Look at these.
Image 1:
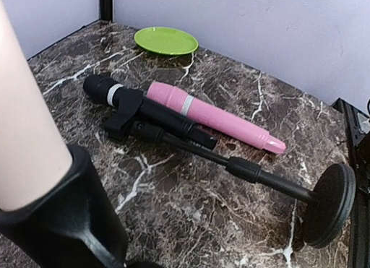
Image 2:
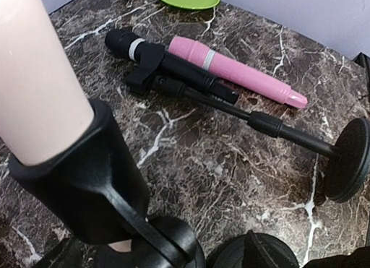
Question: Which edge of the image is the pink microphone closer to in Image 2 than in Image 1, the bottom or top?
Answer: top

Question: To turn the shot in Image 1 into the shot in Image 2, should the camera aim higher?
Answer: no

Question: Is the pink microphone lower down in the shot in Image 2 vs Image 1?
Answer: no

